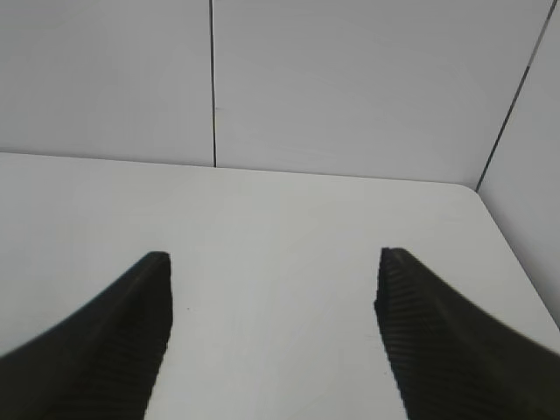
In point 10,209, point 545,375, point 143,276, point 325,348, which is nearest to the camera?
point 545,375

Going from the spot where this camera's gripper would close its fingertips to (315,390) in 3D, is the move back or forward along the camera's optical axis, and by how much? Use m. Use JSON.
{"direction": "forward", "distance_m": 0.227}

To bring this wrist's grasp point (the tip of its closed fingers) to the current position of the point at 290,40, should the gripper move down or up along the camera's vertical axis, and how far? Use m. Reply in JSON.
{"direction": "up", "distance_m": 0.207}

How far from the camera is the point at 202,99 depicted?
0.557m

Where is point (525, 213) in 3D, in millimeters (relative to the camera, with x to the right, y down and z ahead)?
(287, 23, 510)

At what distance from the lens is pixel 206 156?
60.7 centimetres

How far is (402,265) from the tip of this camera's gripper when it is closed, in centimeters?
3.5

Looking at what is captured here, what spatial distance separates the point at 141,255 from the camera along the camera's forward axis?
458 millimetres

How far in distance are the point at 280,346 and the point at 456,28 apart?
0.398 meters

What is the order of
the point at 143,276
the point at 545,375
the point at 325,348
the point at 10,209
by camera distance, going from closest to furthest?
the point at 545,375, the point at 143,276, the point at 325,348, the point at 10,209

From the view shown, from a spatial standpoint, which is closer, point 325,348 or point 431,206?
point 325,348

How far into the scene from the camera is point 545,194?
47.5 centimetres

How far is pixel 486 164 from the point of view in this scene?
59.9 centimetres

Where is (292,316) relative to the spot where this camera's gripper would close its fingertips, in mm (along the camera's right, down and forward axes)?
(11, 90, 285)

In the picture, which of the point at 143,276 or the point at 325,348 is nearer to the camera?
the point at 143,276

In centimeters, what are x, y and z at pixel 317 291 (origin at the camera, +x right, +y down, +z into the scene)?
(3.6, 9.9, 43.3)

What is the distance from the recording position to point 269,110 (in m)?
0.563

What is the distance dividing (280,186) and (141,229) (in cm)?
18.9

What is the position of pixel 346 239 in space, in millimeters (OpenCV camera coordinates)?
(75, 53, 501)

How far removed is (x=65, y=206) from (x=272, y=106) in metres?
0.281

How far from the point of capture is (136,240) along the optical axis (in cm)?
47.4

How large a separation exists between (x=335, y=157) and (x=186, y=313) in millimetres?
306

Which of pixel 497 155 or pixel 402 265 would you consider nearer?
pixel 402 265

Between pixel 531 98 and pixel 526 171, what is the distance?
85mm

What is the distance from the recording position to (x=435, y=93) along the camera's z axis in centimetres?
54.1

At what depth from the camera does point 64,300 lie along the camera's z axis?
1.322 feet

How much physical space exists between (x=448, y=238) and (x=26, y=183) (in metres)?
0.525
